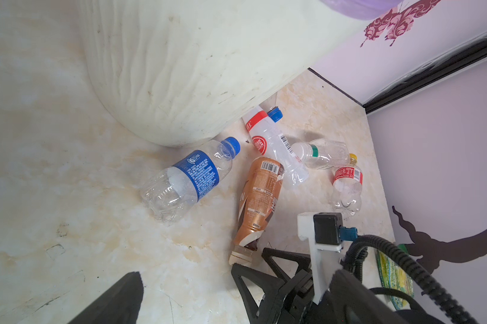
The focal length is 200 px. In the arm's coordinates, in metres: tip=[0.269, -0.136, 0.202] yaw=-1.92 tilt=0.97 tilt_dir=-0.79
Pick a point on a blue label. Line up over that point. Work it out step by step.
Blue label: pixel (197, 165)
Going straight down, the gripper lands at: (150, 266)
Gap right in the picture ≈ 0.028 m
Gap up in the picture ≈ 0.110 m
Picture right, in the arm's axes = (cos(yaw), sin(yaw)) = (cos(-1.92), sin(-1.92)) = (-0.342, -0.940)
Picture up, in the arm's axes = (-sin(yaw), cos(yaw)) = (0.940, -0.342)
Move = gap right * picture right + gap up * picture up = 0.028 * (-0.342, -0.940) + 0.110 * (0.940, -0.342) = (0.094, -0.064) m
Target = tip + move = (0.269, -0.136) + (0.094, -0.064) = (0.363, -0.200) m
Distance to move = sqrt(0.094^2 + (-0.064)^2) = 0.114 m
Lined up before the move (within 0.02 m)? 0.114 >= 0.02, so no
